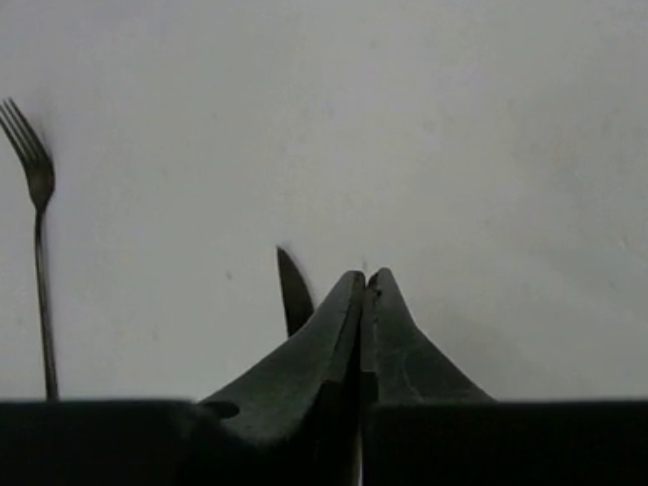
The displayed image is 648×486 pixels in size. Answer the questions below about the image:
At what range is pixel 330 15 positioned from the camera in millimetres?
274

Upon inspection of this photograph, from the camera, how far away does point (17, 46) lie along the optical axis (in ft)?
1.35

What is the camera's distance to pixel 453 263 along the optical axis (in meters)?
0.24

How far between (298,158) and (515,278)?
0.11 metres

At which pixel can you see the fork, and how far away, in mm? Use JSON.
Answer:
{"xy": [37, 246], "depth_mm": 392}

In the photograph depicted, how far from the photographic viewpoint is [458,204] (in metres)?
0.24

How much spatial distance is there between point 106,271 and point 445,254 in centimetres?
19.4

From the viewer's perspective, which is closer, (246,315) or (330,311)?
(330,311)

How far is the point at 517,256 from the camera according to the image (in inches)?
8.94

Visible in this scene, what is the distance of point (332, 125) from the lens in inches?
10.81

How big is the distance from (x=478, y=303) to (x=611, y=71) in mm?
92

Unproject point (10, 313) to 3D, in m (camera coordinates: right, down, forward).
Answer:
(-0.181, 0.040, 0.408)

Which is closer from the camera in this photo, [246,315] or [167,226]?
[246,315]

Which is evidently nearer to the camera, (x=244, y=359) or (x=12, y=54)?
(x=244, y=359)

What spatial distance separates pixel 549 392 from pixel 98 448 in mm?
210

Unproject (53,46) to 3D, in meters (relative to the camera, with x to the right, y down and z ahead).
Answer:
(-0.155, -0.114, 0.391)

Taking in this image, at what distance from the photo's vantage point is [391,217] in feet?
0.85

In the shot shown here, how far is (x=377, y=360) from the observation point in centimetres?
9.3
